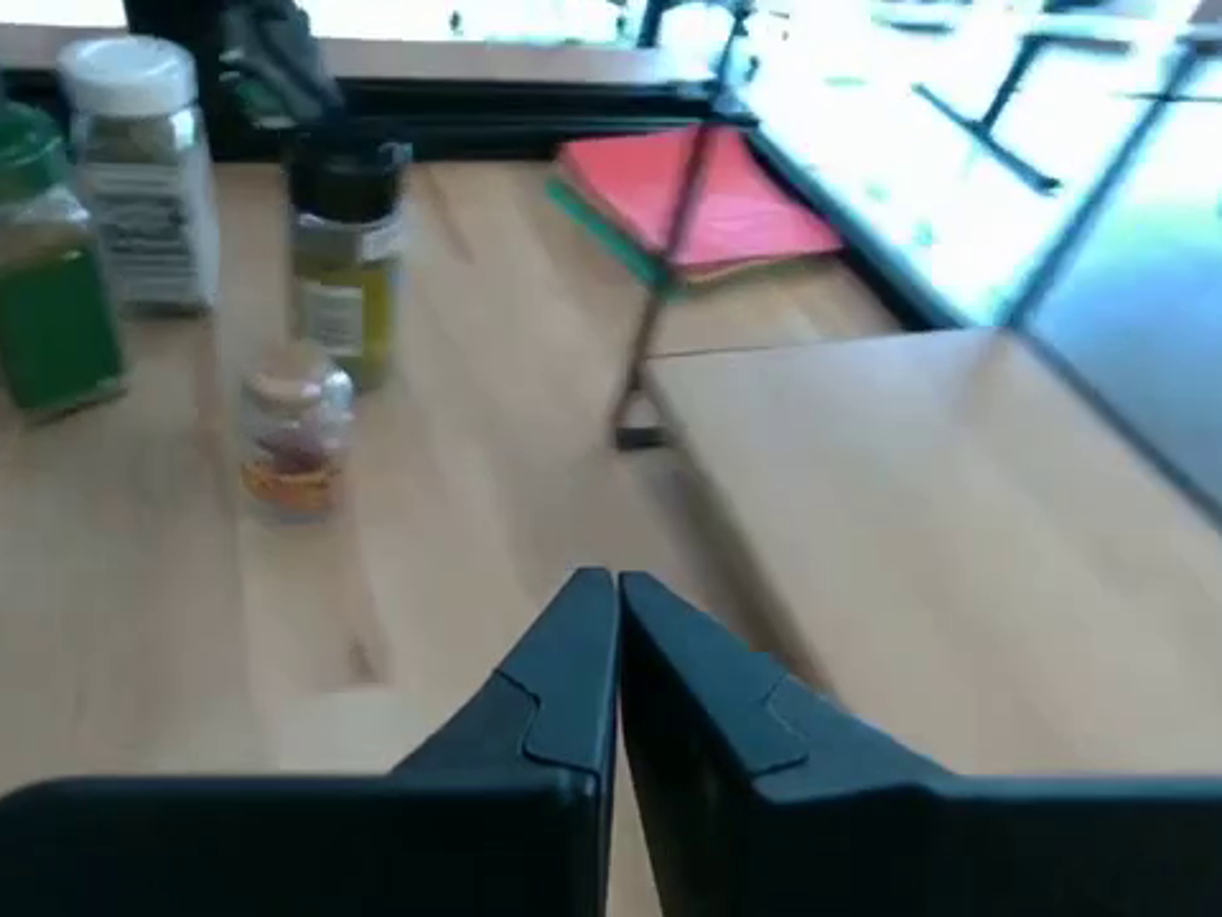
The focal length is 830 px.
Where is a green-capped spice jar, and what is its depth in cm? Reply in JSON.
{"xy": [11, 215], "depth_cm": 26.2}
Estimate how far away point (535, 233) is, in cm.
47.1
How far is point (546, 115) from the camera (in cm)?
55.4
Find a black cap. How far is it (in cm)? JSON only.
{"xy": [347, 161], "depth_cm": 29.2}
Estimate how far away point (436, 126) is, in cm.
50.9
